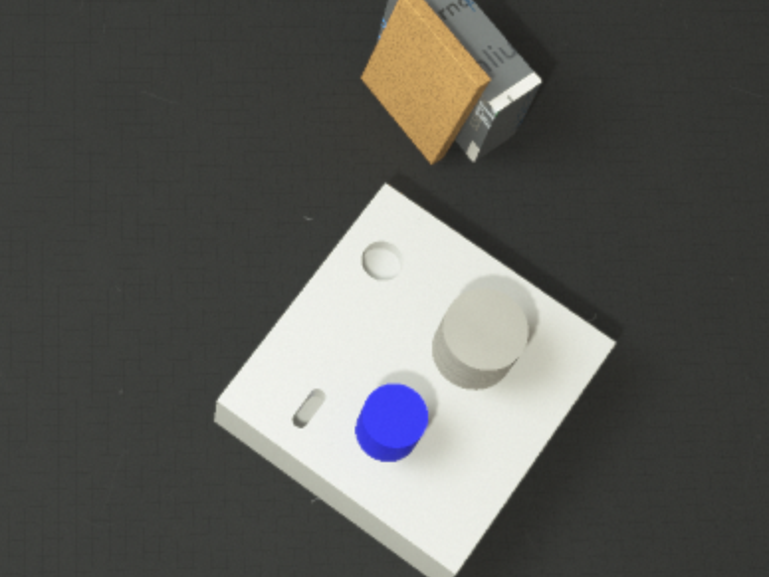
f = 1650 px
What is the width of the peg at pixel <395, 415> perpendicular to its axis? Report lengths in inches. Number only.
1.3

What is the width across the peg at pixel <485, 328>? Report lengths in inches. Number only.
1.7

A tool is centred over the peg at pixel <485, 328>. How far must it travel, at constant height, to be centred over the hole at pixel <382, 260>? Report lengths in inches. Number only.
2.6

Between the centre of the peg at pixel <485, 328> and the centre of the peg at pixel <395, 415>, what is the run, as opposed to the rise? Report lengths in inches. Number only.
2.4

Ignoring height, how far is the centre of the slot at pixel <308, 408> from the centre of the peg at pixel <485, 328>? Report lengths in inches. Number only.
3.5

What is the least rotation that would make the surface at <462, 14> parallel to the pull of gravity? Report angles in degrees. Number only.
90

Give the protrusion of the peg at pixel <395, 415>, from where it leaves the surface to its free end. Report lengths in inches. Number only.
1.2

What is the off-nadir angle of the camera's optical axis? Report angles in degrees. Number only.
21

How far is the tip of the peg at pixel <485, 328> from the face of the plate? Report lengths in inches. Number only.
1.4

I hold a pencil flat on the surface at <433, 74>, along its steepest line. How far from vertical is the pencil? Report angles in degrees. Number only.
10

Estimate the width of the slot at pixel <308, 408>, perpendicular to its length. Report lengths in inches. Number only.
0.3

